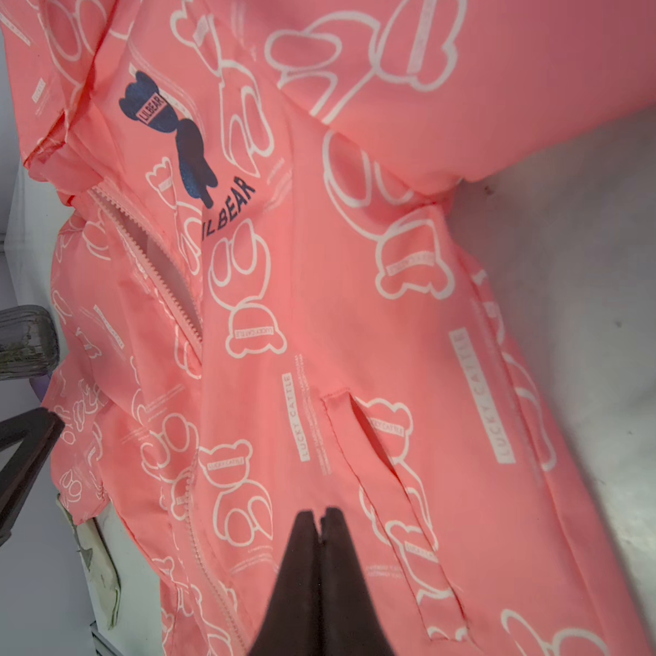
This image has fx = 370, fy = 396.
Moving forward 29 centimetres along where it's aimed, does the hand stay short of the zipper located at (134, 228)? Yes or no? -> No.
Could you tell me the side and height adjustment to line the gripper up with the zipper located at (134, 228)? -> Left by 14.2 centimetres; up by 2.3 centimetres.
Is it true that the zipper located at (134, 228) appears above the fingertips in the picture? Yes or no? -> Yes.
